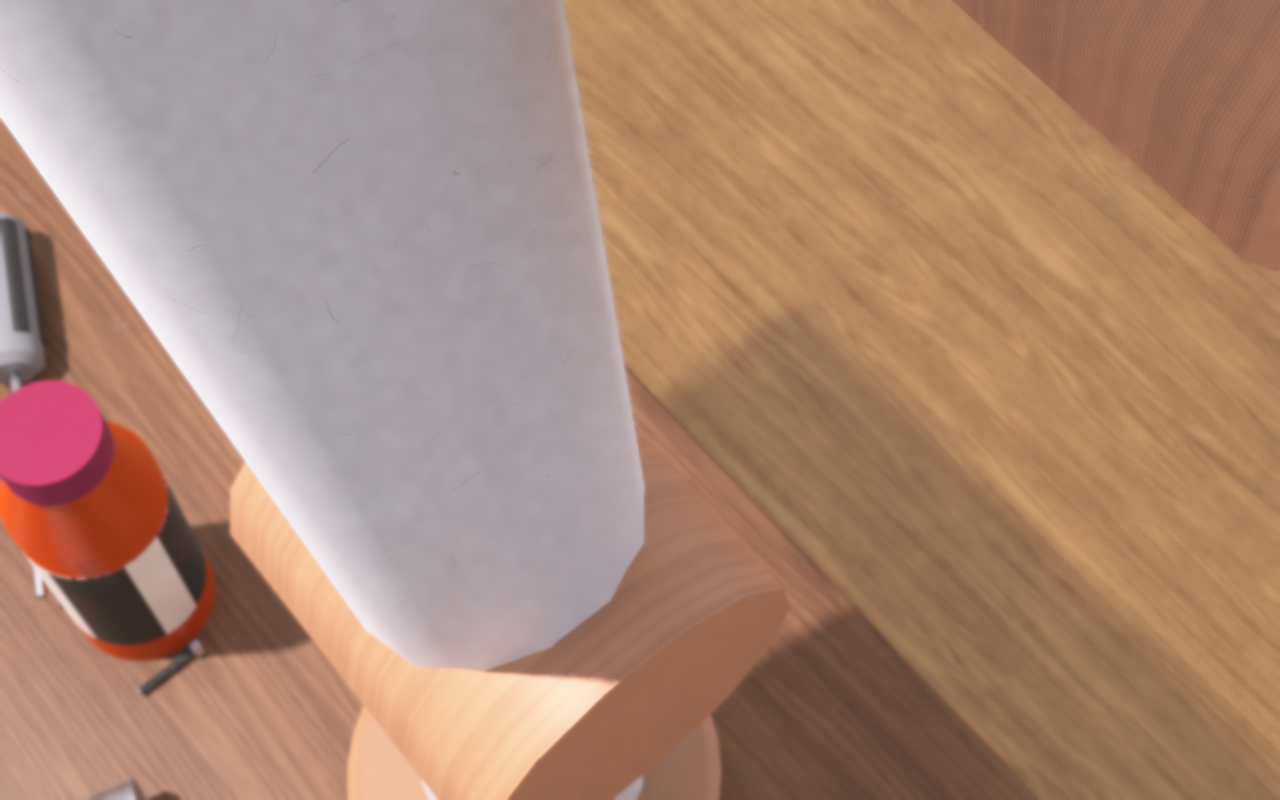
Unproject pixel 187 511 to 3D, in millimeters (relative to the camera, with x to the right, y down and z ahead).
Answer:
(-146, 36, 587)

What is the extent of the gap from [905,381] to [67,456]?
1.222m

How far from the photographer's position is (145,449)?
0.504 meters

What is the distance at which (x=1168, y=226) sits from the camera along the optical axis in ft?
5.594

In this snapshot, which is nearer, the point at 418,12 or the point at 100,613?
the point at 418,12

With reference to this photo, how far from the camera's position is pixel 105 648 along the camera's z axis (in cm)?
55.9

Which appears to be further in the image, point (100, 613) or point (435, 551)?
point (100, 613)

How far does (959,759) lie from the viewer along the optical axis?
554 mm

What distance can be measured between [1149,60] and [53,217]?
0.538 m

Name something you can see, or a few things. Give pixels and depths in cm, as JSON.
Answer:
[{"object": "screwdriver", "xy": [19, 318], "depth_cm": 59.5}]

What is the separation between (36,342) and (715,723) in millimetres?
253

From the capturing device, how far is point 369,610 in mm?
322

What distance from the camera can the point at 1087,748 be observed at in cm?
147.7

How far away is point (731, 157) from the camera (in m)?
1.733

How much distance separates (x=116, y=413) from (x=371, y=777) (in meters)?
0.167

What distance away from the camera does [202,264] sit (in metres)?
0.193

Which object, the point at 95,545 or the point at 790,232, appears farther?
the point at 790,232

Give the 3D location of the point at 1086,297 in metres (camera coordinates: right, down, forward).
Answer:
(0.408, -0.094, 1.669)
